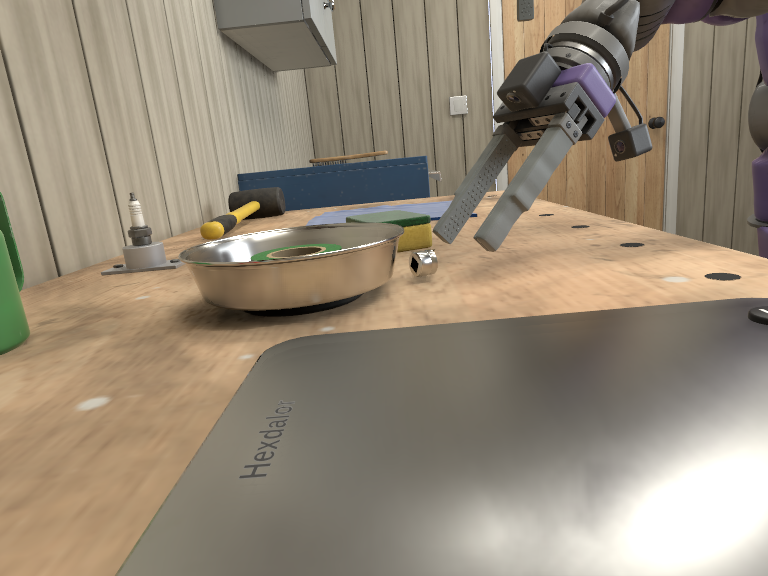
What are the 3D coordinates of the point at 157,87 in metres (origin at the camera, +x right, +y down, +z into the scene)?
(-0.375, -0.332, 0.847)

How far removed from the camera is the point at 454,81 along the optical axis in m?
2.475

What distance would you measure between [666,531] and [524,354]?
8.8cm

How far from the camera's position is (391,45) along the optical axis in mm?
2439

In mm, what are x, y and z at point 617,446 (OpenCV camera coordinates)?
(55, 37, 120)

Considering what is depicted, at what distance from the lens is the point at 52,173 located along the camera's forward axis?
56.4cm

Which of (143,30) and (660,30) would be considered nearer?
(143,30)

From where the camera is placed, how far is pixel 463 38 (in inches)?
95.60

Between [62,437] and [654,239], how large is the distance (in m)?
0.445

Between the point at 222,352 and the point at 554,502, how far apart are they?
0.657ft

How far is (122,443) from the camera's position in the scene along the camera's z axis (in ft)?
0.595

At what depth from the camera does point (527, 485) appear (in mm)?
109

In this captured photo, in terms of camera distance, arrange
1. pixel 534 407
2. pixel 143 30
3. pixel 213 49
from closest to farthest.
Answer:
pixel 534 407
pixel 143 30
pixel 213 49

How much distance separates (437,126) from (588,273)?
2.316 meters

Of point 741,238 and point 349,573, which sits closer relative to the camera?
point 349,573

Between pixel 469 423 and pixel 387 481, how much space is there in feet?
0.103

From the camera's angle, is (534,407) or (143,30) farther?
(143,30)

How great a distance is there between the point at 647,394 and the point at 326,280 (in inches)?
7.33

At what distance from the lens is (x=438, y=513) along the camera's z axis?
0.104 metres

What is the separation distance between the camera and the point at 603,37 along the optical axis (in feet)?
1.226

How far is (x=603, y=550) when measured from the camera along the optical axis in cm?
9.0

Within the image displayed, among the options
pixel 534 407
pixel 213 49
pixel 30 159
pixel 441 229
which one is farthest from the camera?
pixel 213 49

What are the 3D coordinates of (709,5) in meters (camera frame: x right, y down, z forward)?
(0.257, -0.223, 0.403)
